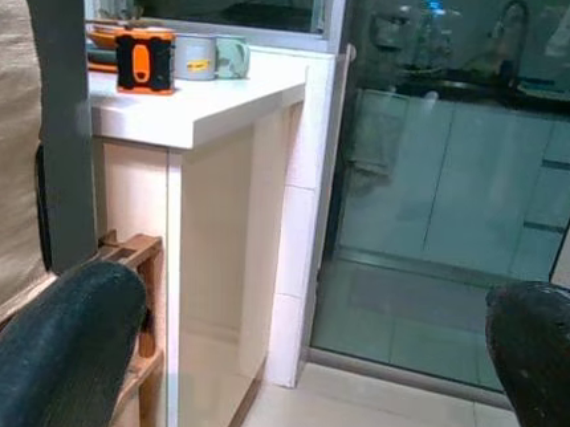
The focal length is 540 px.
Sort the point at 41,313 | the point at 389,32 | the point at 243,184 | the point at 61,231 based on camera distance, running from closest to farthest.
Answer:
the point at 41,313, the point at 61,231, the point at 243,184, the point at 389,32

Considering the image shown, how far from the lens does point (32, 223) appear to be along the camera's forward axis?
1.532 ft

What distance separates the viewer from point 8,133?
0.419 m

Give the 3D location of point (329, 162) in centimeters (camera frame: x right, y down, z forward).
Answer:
(9.5, -10.8, 116.2)

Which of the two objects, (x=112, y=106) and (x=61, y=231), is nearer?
(x=61, y=231)

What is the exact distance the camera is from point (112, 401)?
0.085 meters

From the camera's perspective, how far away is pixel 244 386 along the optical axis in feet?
3.600

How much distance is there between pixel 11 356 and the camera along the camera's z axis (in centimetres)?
6.4

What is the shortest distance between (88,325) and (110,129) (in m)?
0.611

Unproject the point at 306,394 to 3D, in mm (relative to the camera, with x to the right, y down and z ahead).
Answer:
(52, 436, 1271)

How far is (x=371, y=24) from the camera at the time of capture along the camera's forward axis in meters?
1.158

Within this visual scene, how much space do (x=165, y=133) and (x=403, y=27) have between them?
0.710m

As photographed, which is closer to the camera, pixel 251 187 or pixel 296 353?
pixel 251 187

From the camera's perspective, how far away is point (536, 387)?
0.267 ft

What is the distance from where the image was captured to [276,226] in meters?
1.119

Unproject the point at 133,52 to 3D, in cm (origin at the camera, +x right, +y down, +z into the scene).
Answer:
(-21.3, -22.5, 75.8)

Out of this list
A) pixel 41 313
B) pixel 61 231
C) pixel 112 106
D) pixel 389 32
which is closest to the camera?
pixel 41 313

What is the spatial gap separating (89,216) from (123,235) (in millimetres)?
129

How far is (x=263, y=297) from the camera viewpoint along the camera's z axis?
1117 millimetres

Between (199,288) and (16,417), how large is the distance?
2.422ft

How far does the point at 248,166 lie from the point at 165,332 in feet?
1.034

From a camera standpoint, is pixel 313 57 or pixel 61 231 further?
pixel 313 57

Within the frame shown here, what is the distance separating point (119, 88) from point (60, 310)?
0.748m
